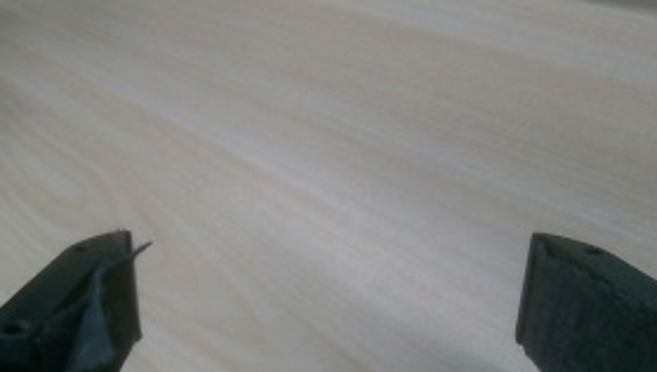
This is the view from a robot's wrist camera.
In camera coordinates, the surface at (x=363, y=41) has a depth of 208 mm.
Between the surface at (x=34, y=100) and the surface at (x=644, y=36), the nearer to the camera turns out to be the surface at (x=644, y=36).
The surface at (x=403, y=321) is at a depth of 144 mm.
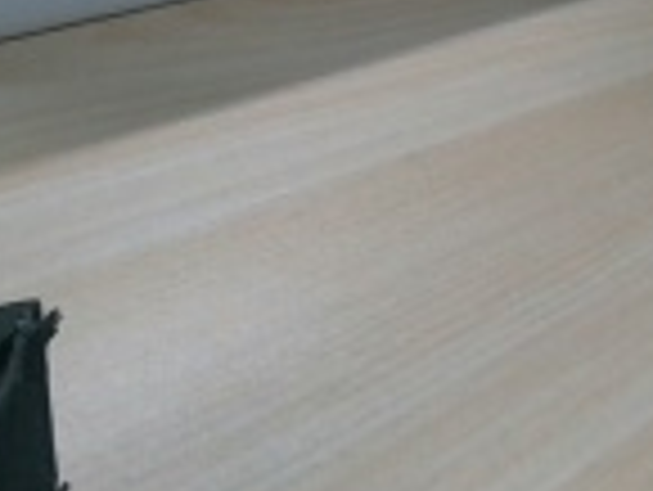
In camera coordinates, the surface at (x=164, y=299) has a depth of 184 mm.
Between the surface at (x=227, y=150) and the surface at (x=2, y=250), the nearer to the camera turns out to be the surface at (x=2, y=250).
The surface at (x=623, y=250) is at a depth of 246 mm.
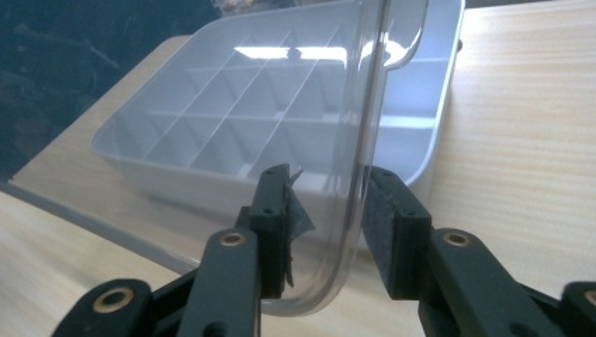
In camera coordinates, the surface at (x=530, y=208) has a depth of 214 mm.
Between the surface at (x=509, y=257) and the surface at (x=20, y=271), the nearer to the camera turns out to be the surface at (x=509, y=257).
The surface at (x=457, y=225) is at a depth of 222 mm.
